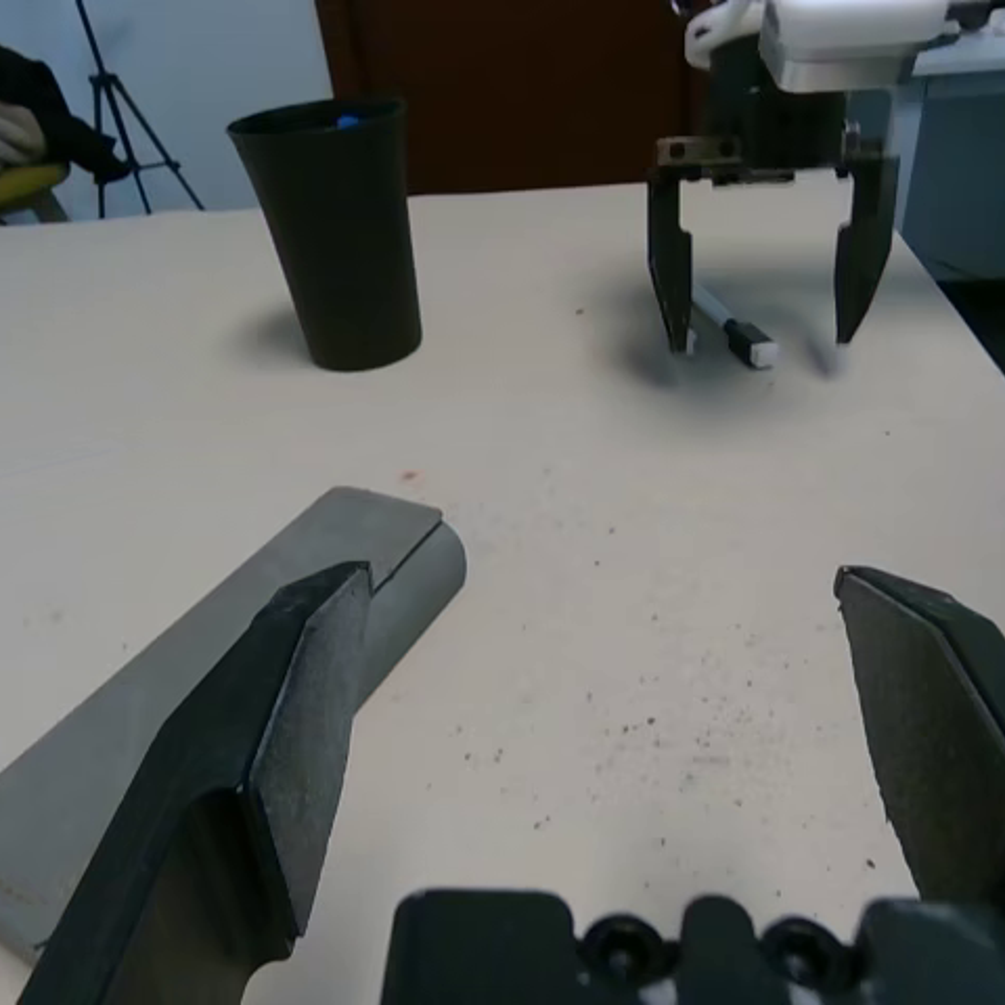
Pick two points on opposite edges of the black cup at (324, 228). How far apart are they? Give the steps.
Physical size: about 13.0 cm
Edges: (315, 104), (335, 369)
Apparent size = sqrt((335 - 315)^2 + (369 - 104)^2) = 266 px
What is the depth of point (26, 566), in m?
0.305
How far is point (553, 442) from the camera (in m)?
0.337
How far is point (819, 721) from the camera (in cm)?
21.1
